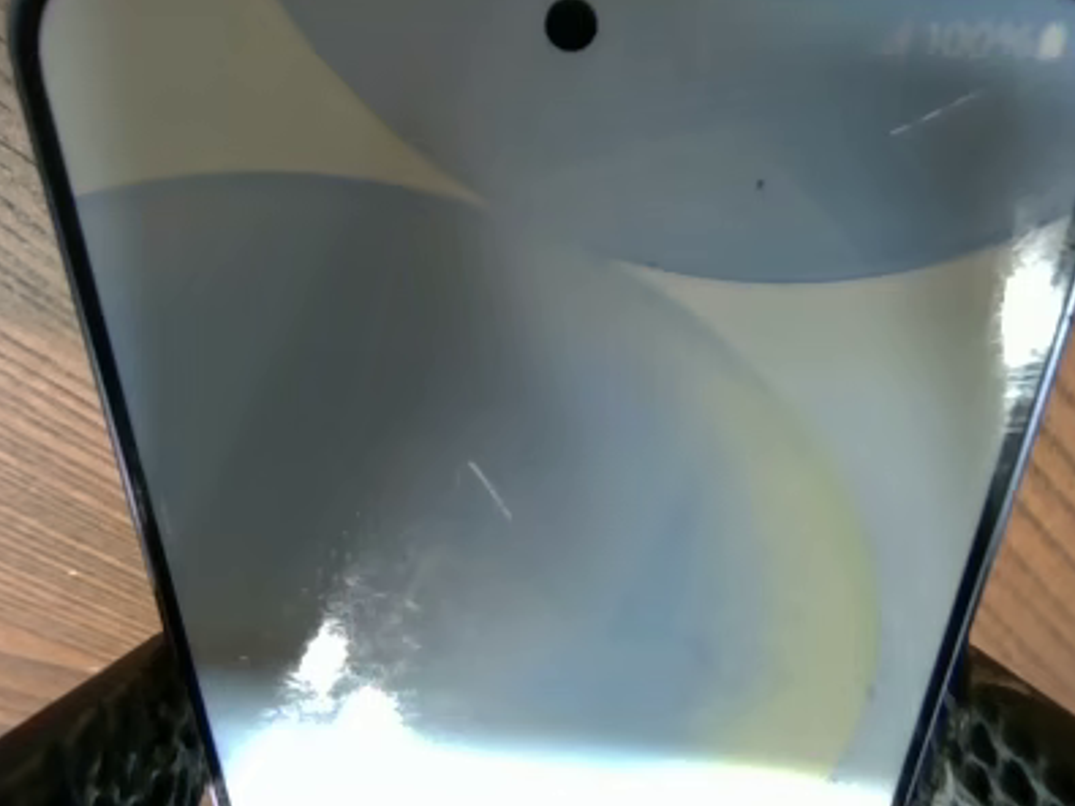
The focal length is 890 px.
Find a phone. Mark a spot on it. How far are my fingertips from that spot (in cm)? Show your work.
Where the fingertips would meet: at (570, 685), depth ≈ 9.5 cm
Phone: at (581, 221), depth ≈ 6.2 cm
Ahead = object depth − fingertip depth = 6.2 − 9.5 = -3.3 cm
Right of the fingertips ≈ 0.1 cm
Down from the fingertips ≈ -4.4 cm
Straight-line distance = √(ahead² + right² + down²) = √((-3.3)² + 0.1² + (-4.4)²) = 5.5 cm
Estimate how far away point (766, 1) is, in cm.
5.5
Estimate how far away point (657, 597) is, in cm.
7.8
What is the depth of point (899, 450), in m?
0.07
